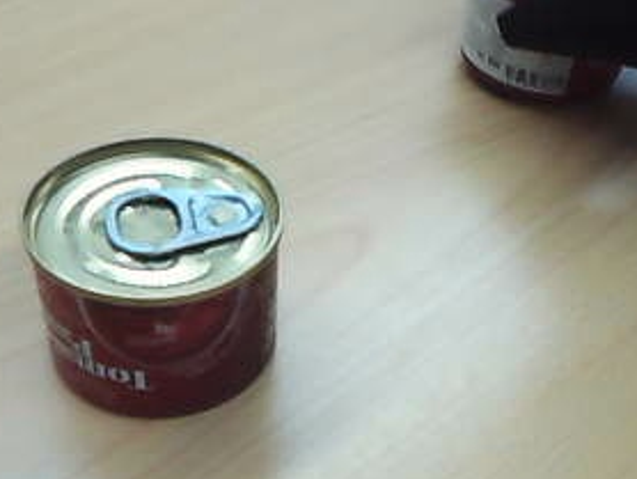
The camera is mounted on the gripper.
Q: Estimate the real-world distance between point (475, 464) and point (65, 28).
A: I get 8.5 inches.
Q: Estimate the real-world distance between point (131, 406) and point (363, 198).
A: I get 3.9 inches.
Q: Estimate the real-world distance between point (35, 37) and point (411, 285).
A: I get 6.5 inches.
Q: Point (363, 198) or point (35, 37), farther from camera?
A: Point (35, 37) is more distant.
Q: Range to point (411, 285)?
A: 10.5 inches.
